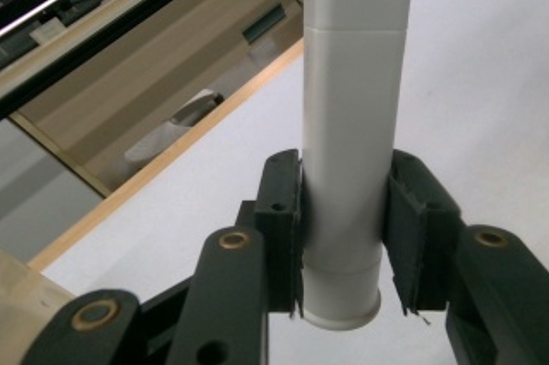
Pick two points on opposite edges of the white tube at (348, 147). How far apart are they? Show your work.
Physical size: about 2.0 cm
Opposite edges: (304, 147), (392, 148)
Size in pixels = sqrt((392 - 304)^2 + (148 - 147)^2) = 88 px
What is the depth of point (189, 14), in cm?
132.2
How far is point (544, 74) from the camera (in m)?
0.245
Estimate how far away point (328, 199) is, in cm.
9.0
